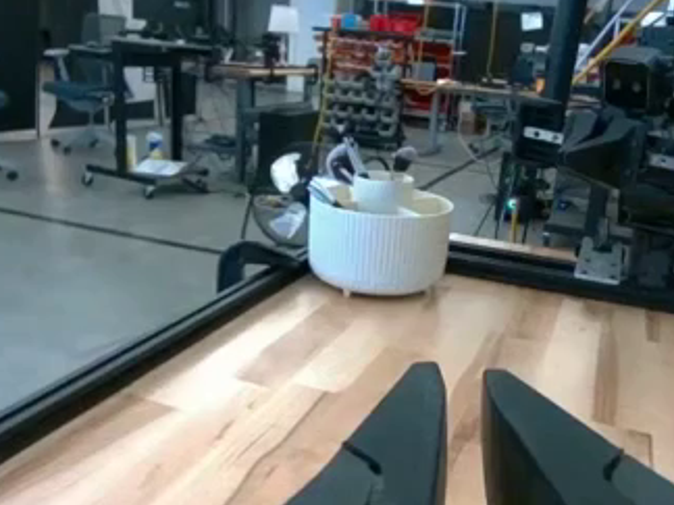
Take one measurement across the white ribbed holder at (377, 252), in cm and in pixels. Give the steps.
Physical size ≈ 10.8 cm
Edge pixels: (308, 236), (445, 246)
Apparent size = √((445 − 308)² + (246 − 236)²) = 137 px
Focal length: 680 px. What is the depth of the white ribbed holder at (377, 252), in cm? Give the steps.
Distance = focal length × physical size ÷ apparent size = 680 × 10.8 ÷ 137 = 53.6 cm
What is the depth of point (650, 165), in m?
0.529
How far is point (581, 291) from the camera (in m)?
0.552
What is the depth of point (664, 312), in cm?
52.7
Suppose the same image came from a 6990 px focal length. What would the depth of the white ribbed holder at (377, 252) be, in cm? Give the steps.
Distance = focal length × physical size ÷ apparent size = 6990 × 10.8 ÷ 137 = 551.0 cm
